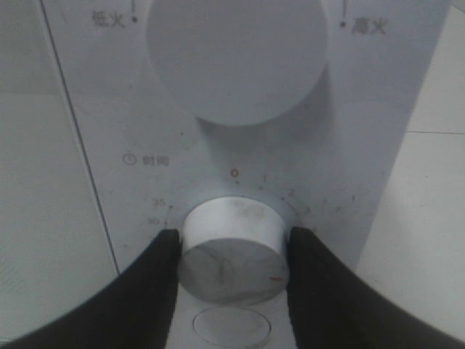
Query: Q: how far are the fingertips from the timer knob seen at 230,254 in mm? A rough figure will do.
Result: ~11 millimeters
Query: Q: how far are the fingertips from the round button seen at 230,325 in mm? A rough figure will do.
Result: ~62 millimeters
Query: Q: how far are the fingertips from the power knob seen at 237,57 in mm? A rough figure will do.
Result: ~70 millimeters
